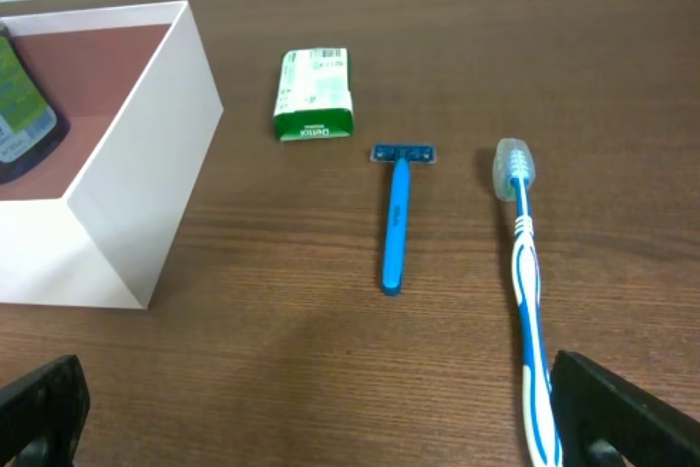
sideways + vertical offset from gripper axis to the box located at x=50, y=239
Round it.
12cm left; 3cm down.

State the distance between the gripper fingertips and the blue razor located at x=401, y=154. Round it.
24cm.

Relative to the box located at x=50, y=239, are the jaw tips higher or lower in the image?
Lower.

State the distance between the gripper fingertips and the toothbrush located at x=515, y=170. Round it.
22cm.

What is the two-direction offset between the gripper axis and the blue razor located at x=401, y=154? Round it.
6cm right; 2cm down.

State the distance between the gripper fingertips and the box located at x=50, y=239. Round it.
17cm.

